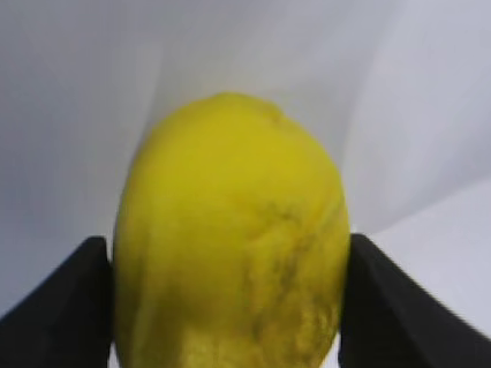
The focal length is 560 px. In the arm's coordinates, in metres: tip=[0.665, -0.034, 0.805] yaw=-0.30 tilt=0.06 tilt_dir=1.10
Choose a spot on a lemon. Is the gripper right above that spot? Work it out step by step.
Lemon: pixel (232, 264)
Where the gripper would land: (222, 275)
Error right in the picture ≈ 0.002 m
Error up in the picture ≈ 0.015 m
Picture right, in the arm's axes = (cos(yaw), sin(yaw)) = (cos(-0.30), sin(-0.30)) = (0.955, -0.296)
Picture up, in the arm's axes = (-sin(yaw), cos(yaw)) = (0.296, 0.955)
Move = error right × picture right + error up × picture up = 0.002 × (0.955, -0.296) + 0.015 × (0.296, 0.955) = (0.006, 0.014) m
Goal = tip + move = (0.665, -0.034) + (0.006, 0.014) = (0.671, -0.020) m
Length of the move = √(0.006² + 0.014²) = 0.015 m
Lined up (within 0.02 m)? 0.015 < 0.02, so yes
